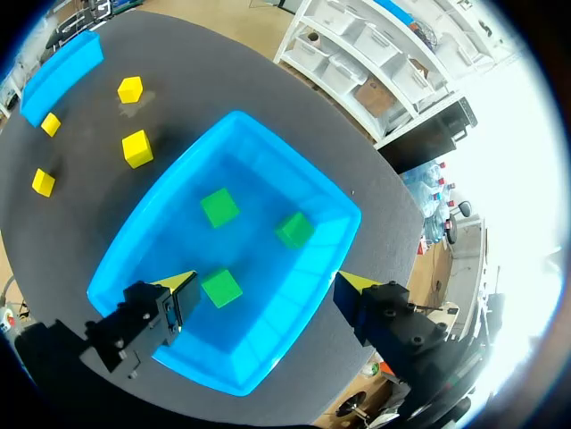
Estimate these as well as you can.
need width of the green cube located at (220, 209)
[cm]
roughly 2.9 cm
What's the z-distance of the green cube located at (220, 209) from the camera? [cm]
roughly 17.3 cm
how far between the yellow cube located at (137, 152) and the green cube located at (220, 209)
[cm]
roughly 11.9 cm
